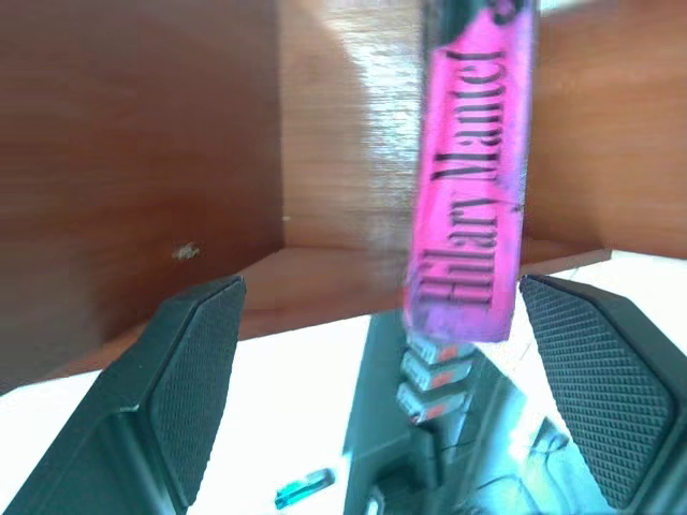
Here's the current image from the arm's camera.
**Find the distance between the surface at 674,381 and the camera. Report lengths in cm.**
6.2

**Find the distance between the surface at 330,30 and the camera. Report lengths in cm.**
26.5

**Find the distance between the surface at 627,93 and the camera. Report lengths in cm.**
29.2

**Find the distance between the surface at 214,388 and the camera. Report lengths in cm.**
8.3

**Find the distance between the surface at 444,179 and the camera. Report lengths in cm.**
9.7

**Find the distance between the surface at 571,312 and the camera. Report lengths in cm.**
8.5

